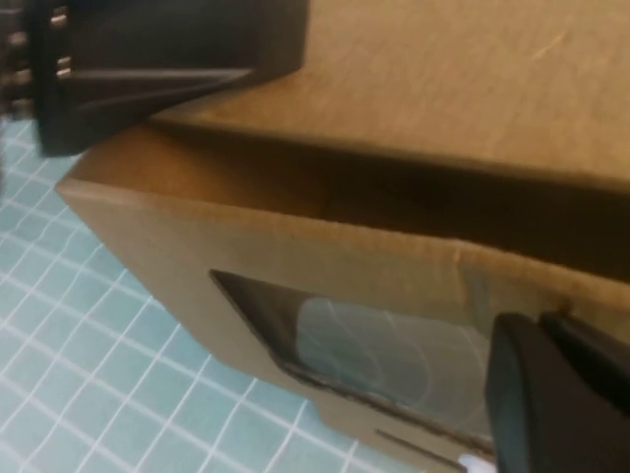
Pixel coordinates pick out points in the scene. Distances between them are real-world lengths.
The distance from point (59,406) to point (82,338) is 7 centimetres.
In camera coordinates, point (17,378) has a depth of 54 centimetres.
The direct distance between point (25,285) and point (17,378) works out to 12 centimetres.
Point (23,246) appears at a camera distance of 67 centimetres.
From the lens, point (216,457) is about 43 centimetres away.
